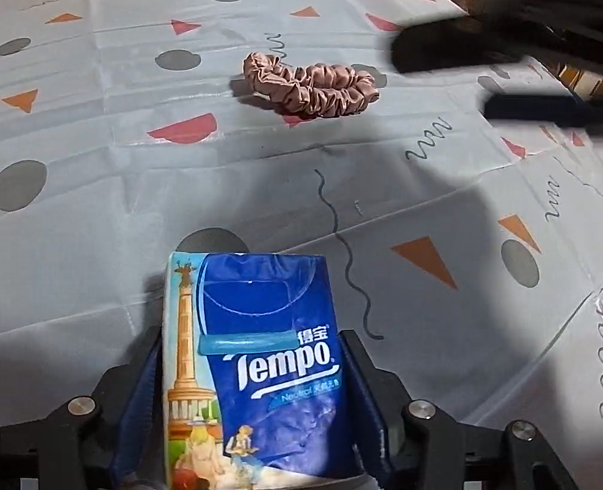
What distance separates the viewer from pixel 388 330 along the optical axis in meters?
0.141

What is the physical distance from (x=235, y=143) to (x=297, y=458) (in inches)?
5.71

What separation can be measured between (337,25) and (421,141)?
6.31 inches

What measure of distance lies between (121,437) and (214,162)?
13.0 centimetres

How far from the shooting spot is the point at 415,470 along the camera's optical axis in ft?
0.212

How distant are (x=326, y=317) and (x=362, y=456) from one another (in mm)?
42

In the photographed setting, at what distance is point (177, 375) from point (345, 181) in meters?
0.127

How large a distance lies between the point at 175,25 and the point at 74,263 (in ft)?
0.712

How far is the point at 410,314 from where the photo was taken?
148 millimetres

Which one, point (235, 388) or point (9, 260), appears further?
point (9, 260)

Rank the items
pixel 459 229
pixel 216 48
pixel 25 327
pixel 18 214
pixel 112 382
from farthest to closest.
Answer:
1. pixel 216 48
2. pixel 459 229
3. pixel 18 214
4. pixel 25 327
5. pixel 112 382

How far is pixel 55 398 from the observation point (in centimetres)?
9.0

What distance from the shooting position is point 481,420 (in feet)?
0.414

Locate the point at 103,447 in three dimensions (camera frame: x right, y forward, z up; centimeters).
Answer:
(-4.0, 6.0, -4.3)

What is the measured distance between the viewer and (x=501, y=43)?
0.079 meters

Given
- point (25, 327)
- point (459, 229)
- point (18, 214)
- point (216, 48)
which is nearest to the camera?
point (25, 327)

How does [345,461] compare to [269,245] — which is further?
[269,245]

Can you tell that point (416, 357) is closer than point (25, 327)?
No

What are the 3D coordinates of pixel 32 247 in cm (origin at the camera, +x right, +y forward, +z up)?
(-10.5, 11.6, -0.2)

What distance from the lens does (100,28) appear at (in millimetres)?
219

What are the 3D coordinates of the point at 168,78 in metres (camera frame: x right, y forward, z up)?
(-0.078, 0.195, 0.101)

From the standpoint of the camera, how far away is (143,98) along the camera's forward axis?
0.180 meters

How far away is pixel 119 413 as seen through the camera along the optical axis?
0.069m
